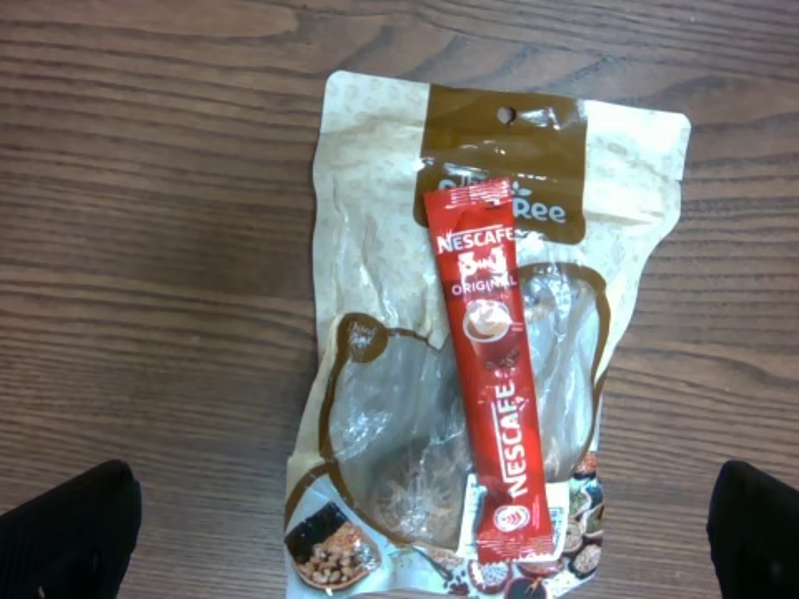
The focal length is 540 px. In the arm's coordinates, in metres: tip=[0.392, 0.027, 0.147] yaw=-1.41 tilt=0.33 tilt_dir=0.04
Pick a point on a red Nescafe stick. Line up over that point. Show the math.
Red Nescafe stick: pixel (470, 210)
Spot straight below the gripper: (401, 340)
Gap right in the picture ~ 0.026 m
Gap up in the picture ~ 0.053 m
Picture right, in the arm's axes = (cos(yaw), sin(yaw)) = (cos(-1.41), sin(-1.41)) = (0.160, -0.987)
Picture up, in the arm's axes = (-sin(yaw), cos(yaw)) = (0.987, 0.160)
Move = gap right * picture right + gap up * picture up = 0.026 * (0.160, -0.987) + 0.053 * (0.987, 0.160) = (0.056, -0.017) m
Target = tip + move = (0.392, 0.027) + (0.056, -0.017) = (0.448, 0.010) m
Length of the move = sqrt(0.056**2 + (-0.017)**2) = 0.059 m
Lined up already (within 0.02 m)? 0.059 >= 0.02, so no
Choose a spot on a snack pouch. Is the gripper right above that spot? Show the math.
Snack pouch: pixel (385, 514)
Spot straight below the gripper: (401, 340)
Gap right in the picture ~ -0.007 m
Gap up in the picture ~ -0.075 m
Picture right, in the arm's axes = (cos(yaw), sin(yaw)) = (cos(-1.41), sin(-1.41)) = (0.160, -0.987)
Picture up, in the arm's axes = (-sin(yaw), cos(yaw)) = (0.987, 0.160)
Move = gap right * picture right + gap up * picture up = -0.007 * (0.160, -0.987) + (-0.075) * (0.987, 0.160) = (-0.075, -0.005) m
Target = tip + move = (0.392, 0.027) + (-0.075, -0.005) = (0.317, 0.022) m
Length of the move = sqrt((-0.075)**2 + (-0.005)**2) = 0.075 m
Lined up (within 0.02 m)? 0.075 >= 0.02, so no
